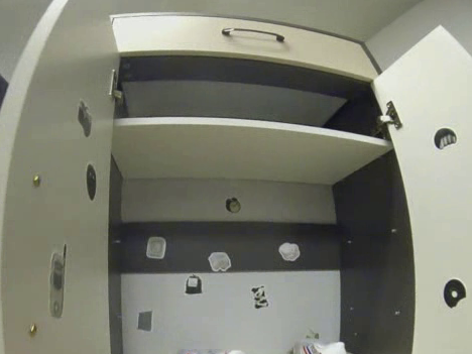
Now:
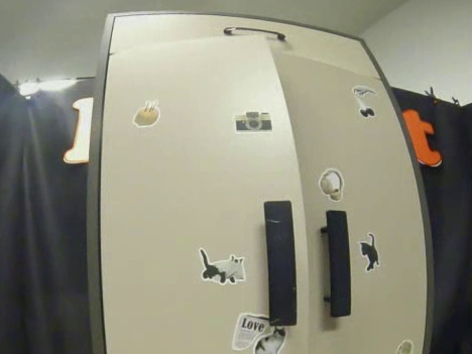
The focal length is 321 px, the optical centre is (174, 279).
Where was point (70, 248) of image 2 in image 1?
out of view
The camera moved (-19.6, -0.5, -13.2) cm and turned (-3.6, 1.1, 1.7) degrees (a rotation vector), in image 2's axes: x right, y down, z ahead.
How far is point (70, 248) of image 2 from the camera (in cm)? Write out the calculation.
Match in image 1: out of view, so can't triangulate
Estimated depth ~ 74.9 cm
